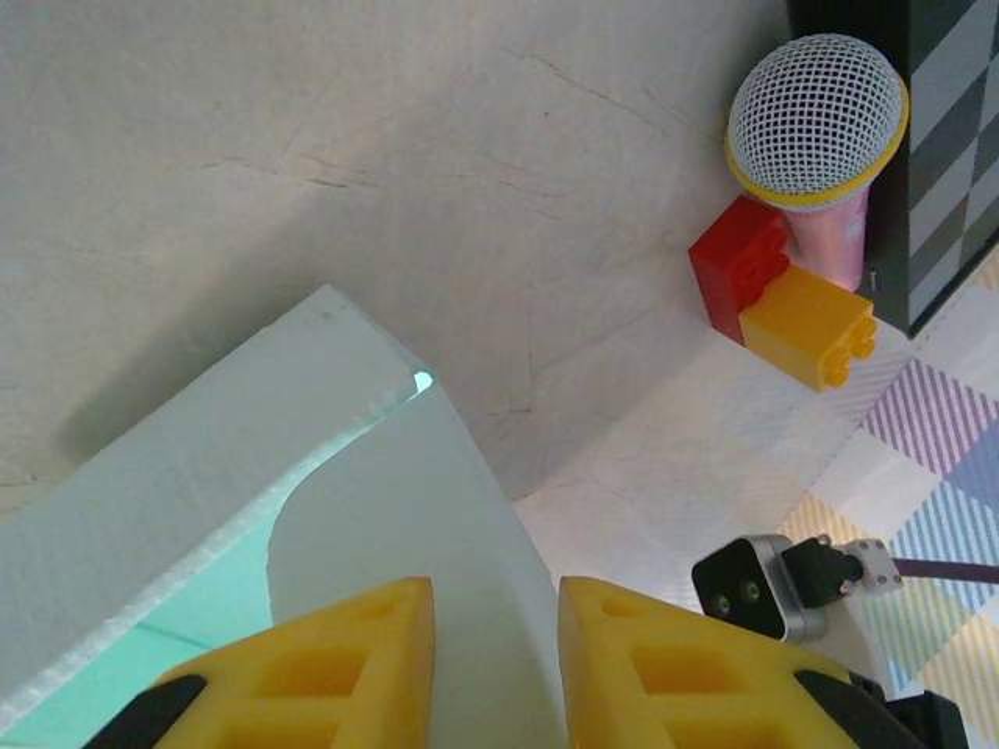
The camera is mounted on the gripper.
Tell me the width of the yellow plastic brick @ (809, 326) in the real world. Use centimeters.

about 4.7 centimeters

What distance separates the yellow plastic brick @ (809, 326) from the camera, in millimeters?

about 241 millimeters

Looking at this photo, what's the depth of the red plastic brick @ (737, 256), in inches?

about 9.2 inches

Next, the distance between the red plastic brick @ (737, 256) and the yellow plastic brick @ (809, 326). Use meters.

about 0.042 meters

